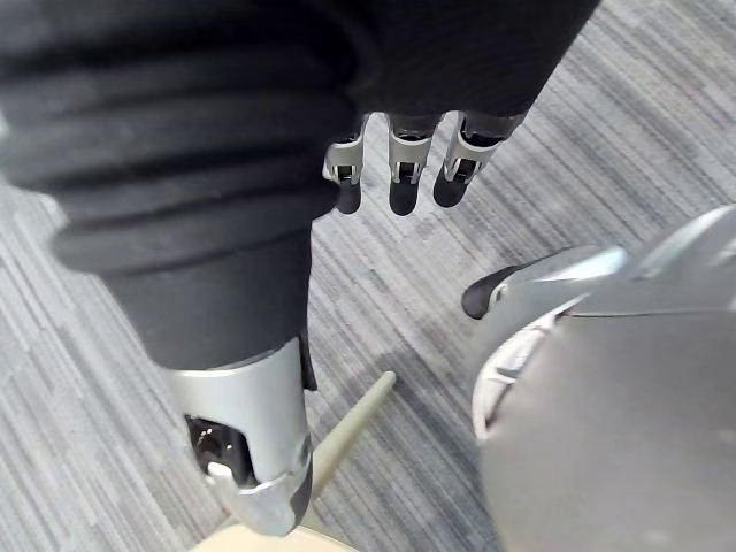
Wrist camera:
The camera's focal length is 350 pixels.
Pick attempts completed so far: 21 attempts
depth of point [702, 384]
7.9 cm.

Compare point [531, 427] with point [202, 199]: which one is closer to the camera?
Point [202, 199].

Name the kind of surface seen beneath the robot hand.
It is a grey floor with a streaky, striped pattern.

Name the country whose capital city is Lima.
Lima is the capital of Peru.

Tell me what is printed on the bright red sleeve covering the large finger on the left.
The sleeve on the left is black, not red, and no print can be seen on it.

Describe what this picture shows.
A black and silver robotic hand with its fingers spread is seen over a grey streaked floor, with a pale cream object with a thin leg-like part at the bottom and a smooth grey shape on the right.

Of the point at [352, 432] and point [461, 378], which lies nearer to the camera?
The point at [352, 432].

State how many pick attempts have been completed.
21 attempts

